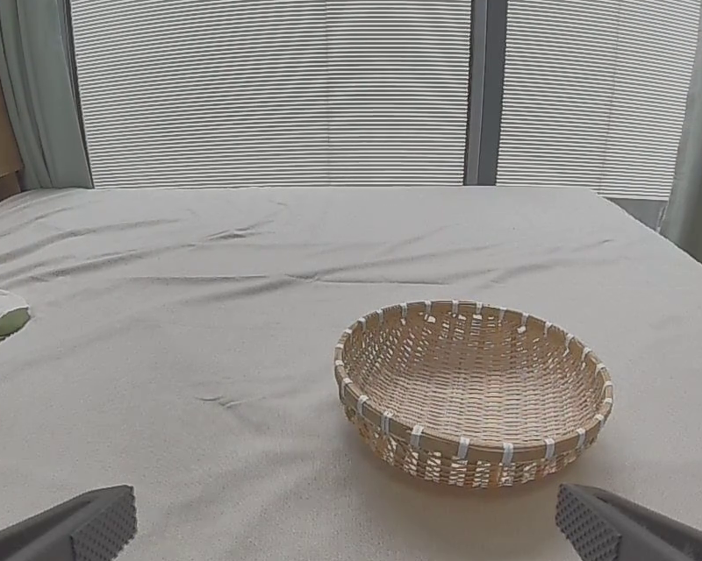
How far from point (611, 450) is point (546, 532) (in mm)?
131

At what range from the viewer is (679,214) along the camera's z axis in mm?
1314

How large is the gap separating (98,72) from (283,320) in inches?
51.41

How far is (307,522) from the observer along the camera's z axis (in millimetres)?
357

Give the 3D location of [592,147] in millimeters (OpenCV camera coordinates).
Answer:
(794, -430, 1354)

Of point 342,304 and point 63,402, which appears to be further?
point 342,304

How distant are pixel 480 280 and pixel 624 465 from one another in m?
0.431

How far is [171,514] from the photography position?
364mm

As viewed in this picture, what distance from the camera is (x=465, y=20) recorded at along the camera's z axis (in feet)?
4.295

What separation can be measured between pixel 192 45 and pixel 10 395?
49.32 inches

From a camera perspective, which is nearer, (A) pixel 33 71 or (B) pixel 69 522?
(B) pixel 69 522

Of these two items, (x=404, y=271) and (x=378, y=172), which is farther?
(x=378, y=172)

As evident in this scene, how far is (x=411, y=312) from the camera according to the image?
1.819 ft

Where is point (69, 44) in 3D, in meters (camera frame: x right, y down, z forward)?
(-0.957, -0.797, 1.278)

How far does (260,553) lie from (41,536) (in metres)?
0.320

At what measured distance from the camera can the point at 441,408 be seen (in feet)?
1.633

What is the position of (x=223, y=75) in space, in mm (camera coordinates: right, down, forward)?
(-419, -669, 1380)

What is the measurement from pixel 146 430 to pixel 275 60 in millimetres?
1258

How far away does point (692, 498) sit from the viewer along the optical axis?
13.28 inches

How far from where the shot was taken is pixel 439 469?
347 millimetres

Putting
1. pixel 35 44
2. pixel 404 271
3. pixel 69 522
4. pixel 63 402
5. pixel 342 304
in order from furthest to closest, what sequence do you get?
pixel 35 44
pixel 404 271
pixel 342 304
pixel 63 402
pixel 69 522

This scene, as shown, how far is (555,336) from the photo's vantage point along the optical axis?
1.641ft

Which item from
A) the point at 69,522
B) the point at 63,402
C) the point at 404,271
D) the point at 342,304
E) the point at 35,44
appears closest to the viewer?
the point at 69,522
